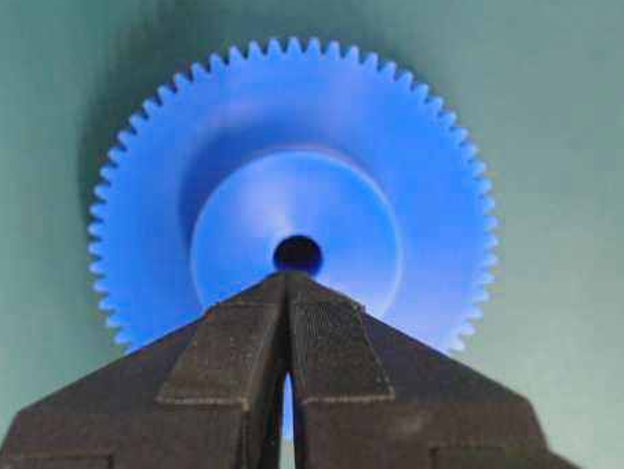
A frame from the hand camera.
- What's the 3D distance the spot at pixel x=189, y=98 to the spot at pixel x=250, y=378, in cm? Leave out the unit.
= 12.1
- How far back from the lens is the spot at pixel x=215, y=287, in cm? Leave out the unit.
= 21.5
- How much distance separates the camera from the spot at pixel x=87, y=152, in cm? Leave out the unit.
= 22.9
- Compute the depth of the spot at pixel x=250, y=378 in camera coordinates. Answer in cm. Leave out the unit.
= 11.0
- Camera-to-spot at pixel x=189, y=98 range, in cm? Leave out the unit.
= 21.6
